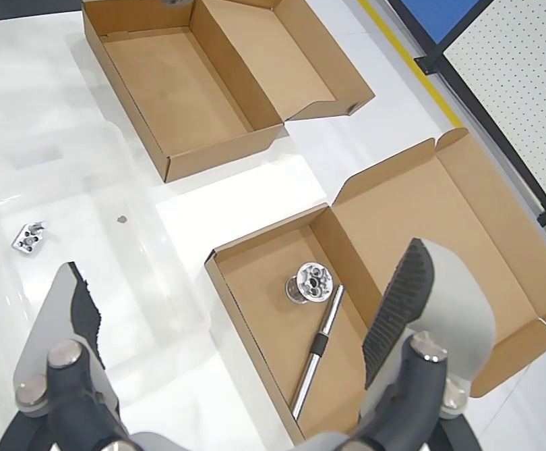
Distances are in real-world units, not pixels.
1. Based on this photo, what's the distance between the point at 499,366 and the point at 295,296?
292 millimeters.
2. For my depth test, please say which of the point at 425,66 and the point at 499,366 is the farther object.
The point at 425,66.
3. dist the point at 366,268 to the point at 357,392?
180 millimeters.
4. The point at 366,268 or the point at 417,50: which one is farther away from the camera?
The point at 417,50.
5. If you measured straight from the point at 417,50 to the point at 500,117 with a ruler, what would you get?
527 millimeters.
6. Check if the point at 500,117 is closer to camera than the point at 295,296. (Y/N)
N.
7. Camera distance of the point at 357,392?
475 millimeters.
